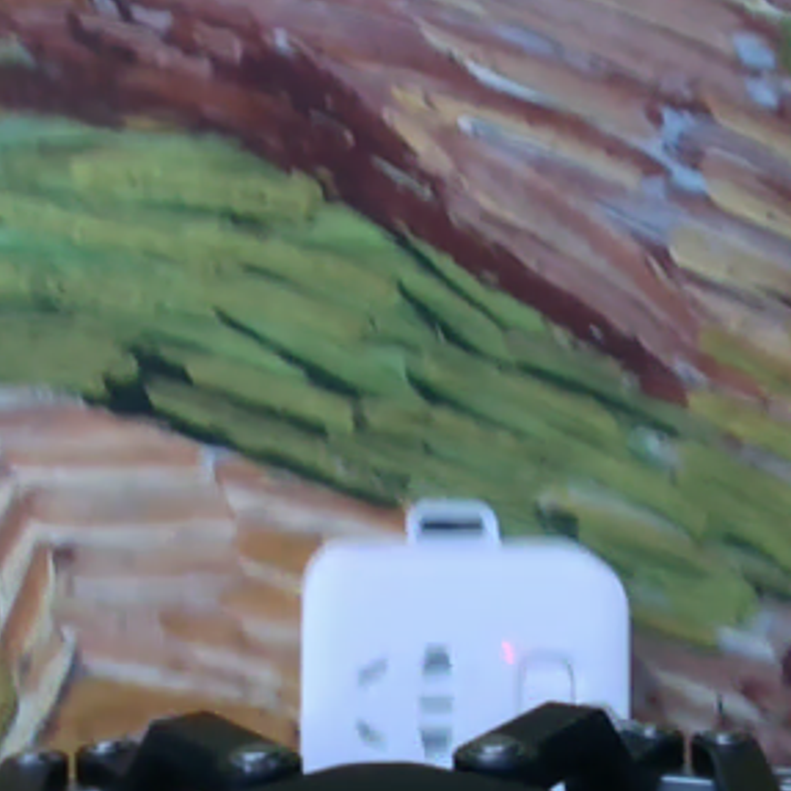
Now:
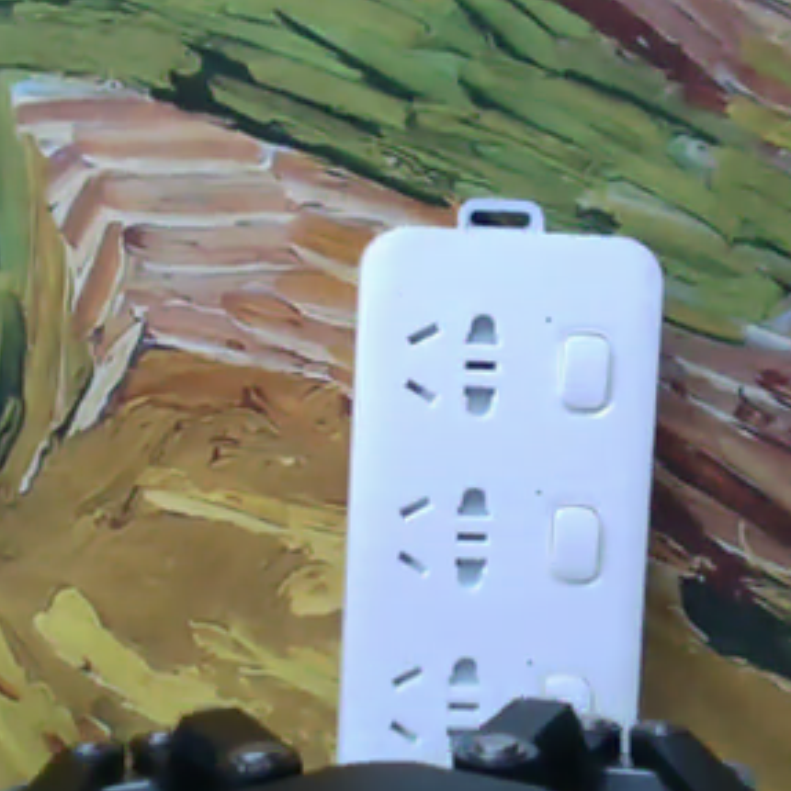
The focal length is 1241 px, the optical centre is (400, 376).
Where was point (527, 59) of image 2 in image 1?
[478, 352]
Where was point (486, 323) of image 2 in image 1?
[439, 657]
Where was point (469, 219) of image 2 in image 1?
[420, 525]
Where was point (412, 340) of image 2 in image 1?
[362, 676]
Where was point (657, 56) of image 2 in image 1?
[611, 347]
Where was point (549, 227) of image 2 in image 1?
[505, 531]
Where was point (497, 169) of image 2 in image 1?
[451, 468]
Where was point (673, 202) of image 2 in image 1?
[637, 499]
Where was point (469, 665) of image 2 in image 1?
out of view
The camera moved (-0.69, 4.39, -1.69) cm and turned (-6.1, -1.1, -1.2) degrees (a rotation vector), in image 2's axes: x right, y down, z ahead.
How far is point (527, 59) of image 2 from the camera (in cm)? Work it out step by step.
In image 1: (478, 352)
Lens distortion: small
With the camera's turn undone = (478, 352) rotated by (6.1, 1.1, 1.2) degrees = (505, 221)
Parallax in y = 221 − 59 = 162 px
Pixels from centre = 221 − 376 = -155 px
Depth = (focal length × move down − pixels from centre × move ahead) / parallax = (1241 × 4.39 − (-155) × (-1.69)) / 162 = (5447.99 − 261.95) / 162 = 5186.04 / 162 = 32.0 cm
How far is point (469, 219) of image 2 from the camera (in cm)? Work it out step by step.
In image 1: (420, 525)
Lens distortion: small
With the camera's turn undone = (420, 525) rotated by (6.1, 1.1, 1.2) degrees = (442, 393)
Parallax in y = 393 − 219 = 174 px
Pixels from centre = 393 − 376 = 17 px
Depth = (focal length × move down − pixels from centre × move ahead) / parallax = (1241 × 4.39 − 17 × (-1.69)) / 174 = (5447.99 − (-28.73)) / 174 = 5476.72 / 174 = 31.5 cm
